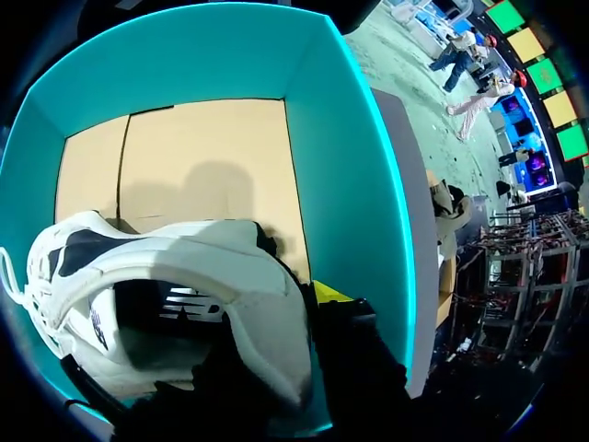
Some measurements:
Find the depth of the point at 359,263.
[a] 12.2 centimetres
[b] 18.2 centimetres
a
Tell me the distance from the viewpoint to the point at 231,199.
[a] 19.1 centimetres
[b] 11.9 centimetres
a
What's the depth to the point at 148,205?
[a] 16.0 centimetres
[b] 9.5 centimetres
a
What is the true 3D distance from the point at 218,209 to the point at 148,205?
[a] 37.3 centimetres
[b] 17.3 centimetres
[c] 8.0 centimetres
c
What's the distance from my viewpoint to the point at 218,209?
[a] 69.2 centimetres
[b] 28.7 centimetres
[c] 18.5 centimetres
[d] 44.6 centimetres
c
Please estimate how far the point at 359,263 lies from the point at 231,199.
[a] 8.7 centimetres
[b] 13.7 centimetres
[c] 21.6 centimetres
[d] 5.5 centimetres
b
